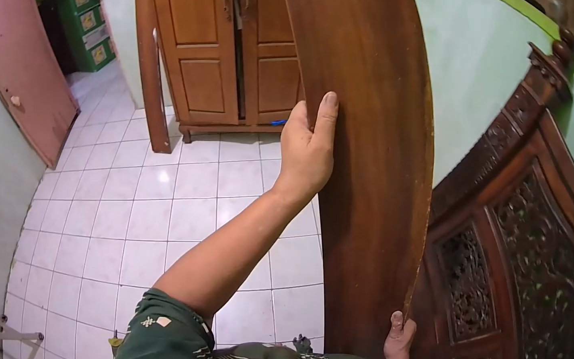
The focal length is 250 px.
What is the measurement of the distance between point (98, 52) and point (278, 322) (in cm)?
349.9

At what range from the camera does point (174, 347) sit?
0.584ft

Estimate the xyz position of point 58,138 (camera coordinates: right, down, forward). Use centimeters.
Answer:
(-197.0, -32.6, 143.8)

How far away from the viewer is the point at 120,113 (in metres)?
1.813

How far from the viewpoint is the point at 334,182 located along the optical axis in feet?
0.960

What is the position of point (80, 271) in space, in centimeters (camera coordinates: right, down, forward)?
(-117.3, 57.5, 99.4)

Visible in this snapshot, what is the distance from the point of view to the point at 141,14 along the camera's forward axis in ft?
3.274

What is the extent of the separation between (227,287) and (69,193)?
1.778m

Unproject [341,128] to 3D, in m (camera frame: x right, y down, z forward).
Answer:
(0.062, -0.056, 0.268)

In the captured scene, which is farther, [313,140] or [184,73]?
[184,73]

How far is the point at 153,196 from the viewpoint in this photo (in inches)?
55.67

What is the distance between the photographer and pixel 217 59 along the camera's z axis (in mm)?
1174

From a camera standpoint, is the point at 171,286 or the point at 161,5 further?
the point at 161,5

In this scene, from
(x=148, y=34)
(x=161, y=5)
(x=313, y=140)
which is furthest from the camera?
(x=148, y=34)

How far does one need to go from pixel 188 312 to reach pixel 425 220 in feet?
1.044

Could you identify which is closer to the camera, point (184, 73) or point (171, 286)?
point (171, 286)

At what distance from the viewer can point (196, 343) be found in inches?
8.07

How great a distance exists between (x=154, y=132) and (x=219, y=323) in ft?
4.187

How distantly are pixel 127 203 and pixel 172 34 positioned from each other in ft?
3.527

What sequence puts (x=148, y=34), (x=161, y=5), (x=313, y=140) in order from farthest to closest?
1. (x=148, y=34)
2. (x=161, y=5)
3. (x=313, y=140)

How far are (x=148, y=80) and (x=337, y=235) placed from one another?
4.978 feet

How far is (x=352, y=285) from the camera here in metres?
0.341

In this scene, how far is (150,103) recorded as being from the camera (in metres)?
1.367
